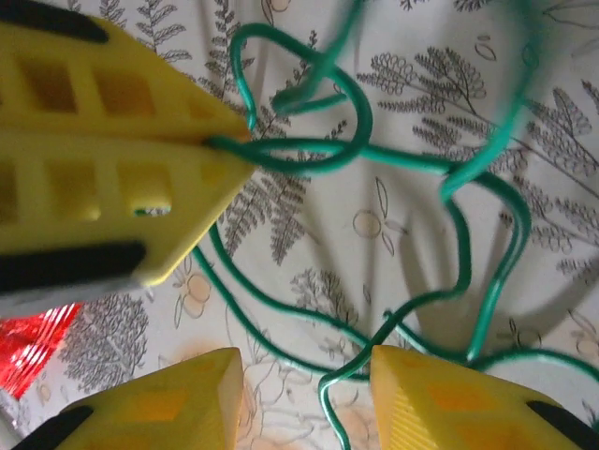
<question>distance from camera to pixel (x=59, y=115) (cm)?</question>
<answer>Approximately 6.1 centimeters</answer>
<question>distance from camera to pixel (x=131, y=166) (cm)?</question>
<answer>Approximately 6.6 centimeters</answer>
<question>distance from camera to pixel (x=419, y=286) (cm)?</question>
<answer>Approximately 10.4 centimeters</answer>
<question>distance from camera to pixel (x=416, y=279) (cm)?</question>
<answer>Approximately 10.4 centimeters</answer>
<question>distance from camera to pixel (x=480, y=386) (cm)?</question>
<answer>Approximately 6.9 centimeters</answer>
